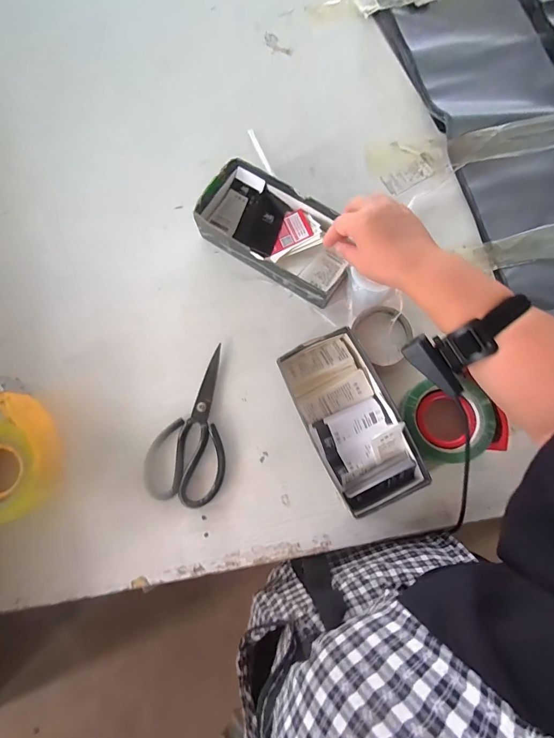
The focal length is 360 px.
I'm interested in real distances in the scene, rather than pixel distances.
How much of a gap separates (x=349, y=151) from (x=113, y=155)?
1.304 feet

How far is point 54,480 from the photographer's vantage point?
0.465m

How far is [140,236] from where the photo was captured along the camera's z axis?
59.6cm

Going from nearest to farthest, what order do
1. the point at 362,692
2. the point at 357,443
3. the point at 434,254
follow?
the point at 362,692 → the point at 434,254 → the point at 357,443

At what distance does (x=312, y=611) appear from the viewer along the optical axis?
399 millimetres

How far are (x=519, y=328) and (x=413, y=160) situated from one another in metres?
0.385

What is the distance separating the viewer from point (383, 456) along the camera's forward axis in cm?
44.1

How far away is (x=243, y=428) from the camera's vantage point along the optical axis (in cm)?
49.3

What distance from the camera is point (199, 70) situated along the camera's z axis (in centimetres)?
62.4

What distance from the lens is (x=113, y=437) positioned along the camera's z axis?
484mm

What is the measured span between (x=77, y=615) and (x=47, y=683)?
0.199 meters

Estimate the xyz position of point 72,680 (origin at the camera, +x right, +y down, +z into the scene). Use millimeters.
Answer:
(-693, 1055, 1232)

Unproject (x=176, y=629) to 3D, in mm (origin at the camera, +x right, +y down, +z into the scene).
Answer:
(-405, 1048, 1467)

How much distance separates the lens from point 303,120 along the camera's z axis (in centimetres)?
60.0

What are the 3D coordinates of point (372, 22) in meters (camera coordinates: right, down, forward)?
(0.162, -0.589, 0.619)

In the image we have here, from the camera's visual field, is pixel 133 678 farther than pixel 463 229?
Yes

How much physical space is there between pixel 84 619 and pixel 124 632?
162 millimetres

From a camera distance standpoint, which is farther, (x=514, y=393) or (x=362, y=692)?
(x=514, y=393)

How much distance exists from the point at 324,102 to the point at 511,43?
0.321 m

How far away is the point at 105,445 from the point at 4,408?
0.124 metres

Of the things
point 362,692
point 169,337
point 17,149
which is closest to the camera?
point 362,692

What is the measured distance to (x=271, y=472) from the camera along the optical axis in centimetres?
48.3

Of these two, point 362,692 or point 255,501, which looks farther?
point 255,501
